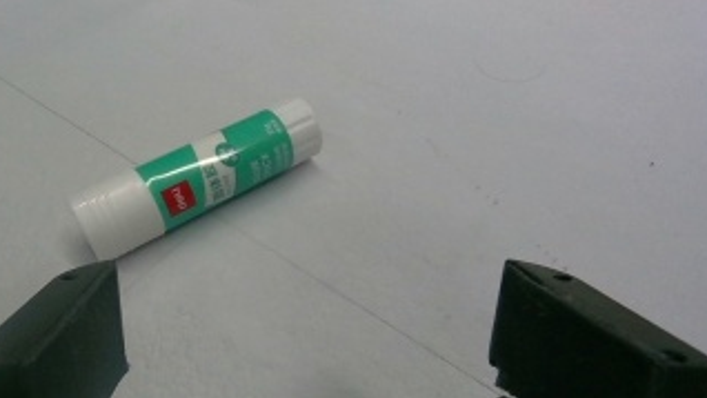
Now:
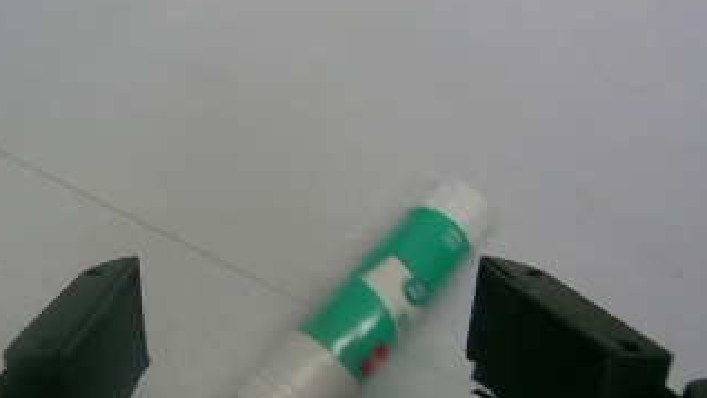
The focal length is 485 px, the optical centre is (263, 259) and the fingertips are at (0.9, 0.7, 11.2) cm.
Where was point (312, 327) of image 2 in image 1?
[140, 167]
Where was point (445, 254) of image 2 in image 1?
[265, 138]
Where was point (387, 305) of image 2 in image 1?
[200, 160]
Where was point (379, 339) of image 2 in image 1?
[183, 178]
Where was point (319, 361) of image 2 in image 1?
[133, 185]
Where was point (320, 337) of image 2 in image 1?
[141, 171]
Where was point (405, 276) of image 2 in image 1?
[221, 142]
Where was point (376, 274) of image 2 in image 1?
[202, 141]
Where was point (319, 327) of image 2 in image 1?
[145, 167]
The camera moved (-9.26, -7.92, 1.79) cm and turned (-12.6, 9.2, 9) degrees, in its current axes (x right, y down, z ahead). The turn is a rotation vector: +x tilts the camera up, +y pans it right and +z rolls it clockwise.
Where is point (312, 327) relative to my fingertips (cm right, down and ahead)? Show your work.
Same point in image 1: (140, 167)
Lens distortion: small
Corrected for the turn = (140, 167) rotated by (12.6, -9.2, -9) degrees = (17, 71)
Parallax in x = 17 − 312 = -295 px
Pixels from centre = 17 − 263 = -246 px
Depth = (focal length × move right − pixels from centre × move ahead) ÷ parallax = (485 × (-9.26) − (-246) × 1.79) ÷ (-295) = (-4491.1 − (-440.34)) ÷ (-295) = -4050.76 ÷ (-295) = 13.7 cm
Right of the camera = (x − centre x) × depth ÷ focal length = (312 − 263) × 13.7 ÷ 485 = 1.4 cm
Down from the camera = (y − centre y) × depth ÷ focal length = (327 − 259) × 13.7 ÷ 485 = 1.9 cm
Offset = (right, down, depth) − fingertips = (1.4, 1.9, 13.7) − (0.9, 0.7, 11.2) = (0.5, 1.2, 2.5) cm
Is that point where the fingertips would close? no
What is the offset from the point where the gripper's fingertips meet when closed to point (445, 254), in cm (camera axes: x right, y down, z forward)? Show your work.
Same point in image 1: (265, 138)
Lens distortion: small
Corrected for the turn = (265, 138) rotated by (12.6, -9.2, -9) degrees = (153, 21)
Parallax in x = 153 − 445 = -292 px
Pixels from centre = 153 − 263 = -110 px
Depth = (focal length × move right − pixels from centre × move ahead) ÷ parallax = (485 × (-9.26) − (-110) × 1.79) ÷ (-292) = (-4491.1 − (-196.9)) ÷ (-292) = -4294.2 ÷ (-292) = 14.7 cm
Right of the camera = (x − centre x) × depth ÷ focal length = (445 − 263) × 14.7 ÷ 485 = 5.5 cm
Down from the camera = (y − centre y) × depth ÷ focal length = (254 − 259) × 14.7 ÷ 485 = -0.2 cm
Offset = (right, down, depth) − fingertips = (5.5, -0.2, 14.7) − (0.9, 0.7, 11.2) = (4.6, -0.9, 3.5) cm
Is that point where the fingertips would close? no
